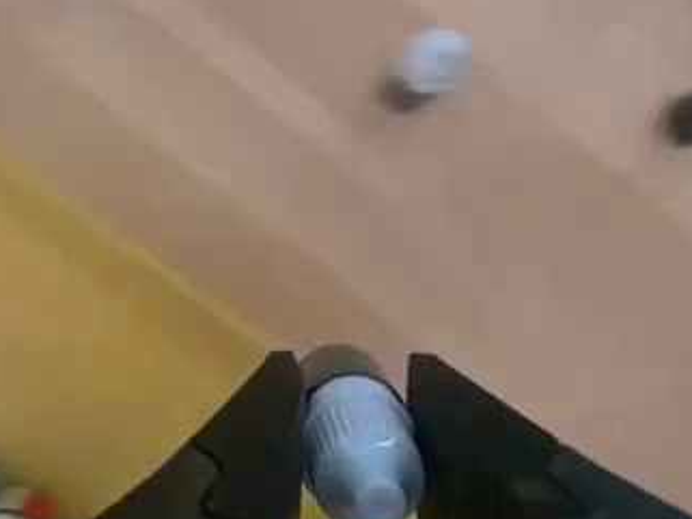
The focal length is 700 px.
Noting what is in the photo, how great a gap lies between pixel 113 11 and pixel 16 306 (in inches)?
4.04

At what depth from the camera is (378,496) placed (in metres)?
0.082

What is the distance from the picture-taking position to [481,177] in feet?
0.809

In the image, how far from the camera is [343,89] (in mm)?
239

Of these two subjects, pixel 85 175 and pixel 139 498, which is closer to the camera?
pixel 139 498

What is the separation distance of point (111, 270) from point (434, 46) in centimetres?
12.5

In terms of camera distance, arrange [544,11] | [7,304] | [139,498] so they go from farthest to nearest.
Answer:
[544,11], [7,304], [139,498]

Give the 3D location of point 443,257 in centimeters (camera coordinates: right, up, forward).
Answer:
(3.3, 0.1, 24.5)

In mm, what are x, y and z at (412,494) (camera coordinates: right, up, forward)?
(8, -29, 85)

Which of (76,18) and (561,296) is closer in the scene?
(76,18)

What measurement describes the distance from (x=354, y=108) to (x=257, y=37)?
4.0cm

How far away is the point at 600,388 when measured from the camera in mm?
254

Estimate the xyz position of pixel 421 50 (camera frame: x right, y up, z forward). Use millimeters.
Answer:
(22, 63, 213)

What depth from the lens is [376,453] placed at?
0.084 metres

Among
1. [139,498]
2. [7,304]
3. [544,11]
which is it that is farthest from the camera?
[544,11]

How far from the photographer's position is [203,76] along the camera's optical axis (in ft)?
0.759

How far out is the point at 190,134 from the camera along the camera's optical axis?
0.231 m

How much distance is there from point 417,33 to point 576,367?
13.0cm

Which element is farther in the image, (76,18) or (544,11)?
(544,11)

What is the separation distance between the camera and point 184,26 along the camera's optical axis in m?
0.230

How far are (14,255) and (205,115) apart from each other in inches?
3.08

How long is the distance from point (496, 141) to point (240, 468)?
0.660 feet

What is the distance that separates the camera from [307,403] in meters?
0.093
